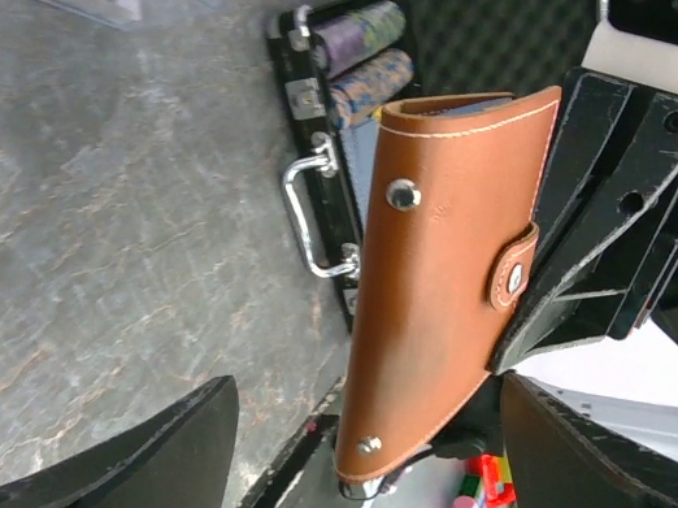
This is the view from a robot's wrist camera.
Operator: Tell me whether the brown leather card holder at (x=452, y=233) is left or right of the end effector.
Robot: right
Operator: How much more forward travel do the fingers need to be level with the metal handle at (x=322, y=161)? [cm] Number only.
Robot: 28.8
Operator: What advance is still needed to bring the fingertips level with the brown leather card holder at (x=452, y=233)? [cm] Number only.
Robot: 2.5
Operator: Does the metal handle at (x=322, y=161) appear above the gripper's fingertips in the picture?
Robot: Yes.
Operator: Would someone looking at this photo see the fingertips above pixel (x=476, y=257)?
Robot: No.
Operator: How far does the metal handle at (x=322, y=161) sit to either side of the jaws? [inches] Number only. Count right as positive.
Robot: -1.5
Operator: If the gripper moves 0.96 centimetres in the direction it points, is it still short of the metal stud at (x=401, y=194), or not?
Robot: Yes.
